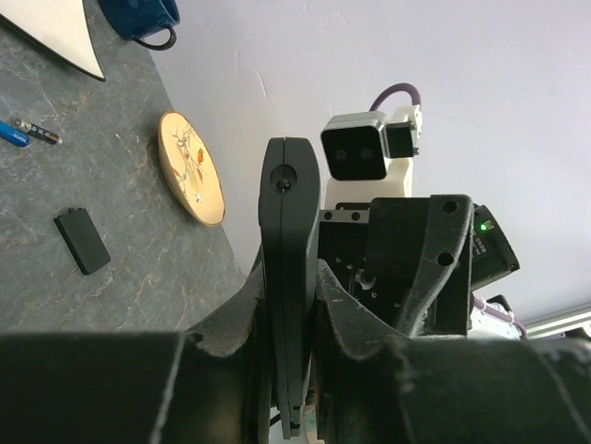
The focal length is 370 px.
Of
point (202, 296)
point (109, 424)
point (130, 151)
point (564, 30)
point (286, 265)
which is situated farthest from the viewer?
point (564, 30)

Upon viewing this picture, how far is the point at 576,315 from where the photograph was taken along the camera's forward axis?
29.49 inches

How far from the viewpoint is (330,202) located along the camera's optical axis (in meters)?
0.270

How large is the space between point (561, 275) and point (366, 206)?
725 mm

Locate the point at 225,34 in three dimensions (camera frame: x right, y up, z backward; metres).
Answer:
(-0.128, 0.346, -0.676)

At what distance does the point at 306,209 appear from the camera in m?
0.077

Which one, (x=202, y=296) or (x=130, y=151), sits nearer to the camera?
(x=130, y=151)

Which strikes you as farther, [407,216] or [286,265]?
[407,216]

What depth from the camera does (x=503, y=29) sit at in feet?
2.124

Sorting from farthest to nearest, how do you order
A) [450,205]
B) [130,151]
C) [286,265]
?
[130,151]
[450,205]
[286,265]

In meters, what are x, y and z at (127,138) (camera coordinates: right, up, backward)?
(-0.218, 0.108, -0.476)

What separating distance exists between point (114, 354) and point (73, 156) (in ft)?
1.303

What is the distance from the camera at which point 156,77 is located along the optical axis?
64.5cm

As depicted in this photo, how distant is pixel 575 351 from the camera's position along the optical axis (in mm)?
33

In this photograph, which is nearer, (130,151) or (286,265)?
(286,265)

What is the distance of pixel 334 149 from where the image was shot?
9.97 inches

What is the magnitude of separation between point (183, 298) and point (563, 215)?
733mm

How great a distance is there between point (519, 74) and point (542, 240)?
1.084 feet

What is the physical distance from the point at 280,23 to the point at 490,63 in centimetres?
39.1

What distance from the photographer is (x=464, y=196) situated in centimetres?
20.0

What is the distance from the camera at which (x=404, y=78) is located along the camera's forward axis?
0.680 metres

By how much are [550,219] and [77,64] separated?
0.832 metres

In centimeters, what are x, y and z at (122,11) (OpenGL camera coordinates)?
(-25.0, 30.3, -52.9)
